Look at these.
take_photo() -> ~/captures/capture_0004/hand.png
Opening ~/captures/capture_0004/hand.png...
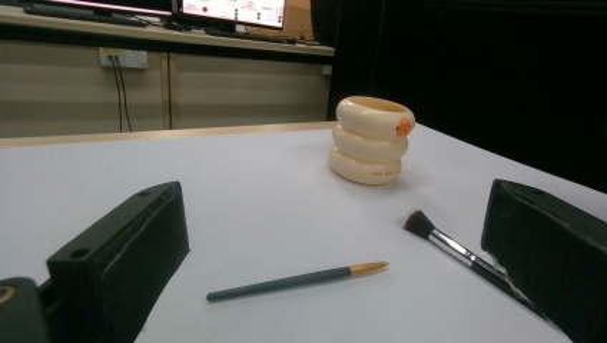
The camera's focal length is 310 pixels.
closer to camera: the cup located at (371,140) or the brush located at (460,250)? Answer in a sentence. The cup located at (371,140) and the brush located at (460,250) differ in depth, and the closer of them is the brush.
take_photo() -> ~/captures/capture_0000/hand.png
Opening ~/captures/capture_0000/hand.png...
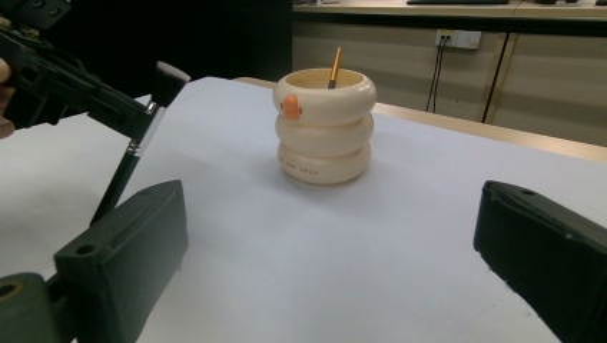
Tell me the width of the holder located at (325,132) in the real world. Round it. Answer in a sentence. A gripper closing on the holder located at (325,132) needs an opening of about 10 cm.
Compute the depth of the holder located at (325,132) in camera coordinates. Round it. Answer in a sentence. The camera's distance to the holder located at (325,132) comes out to 29 cm.
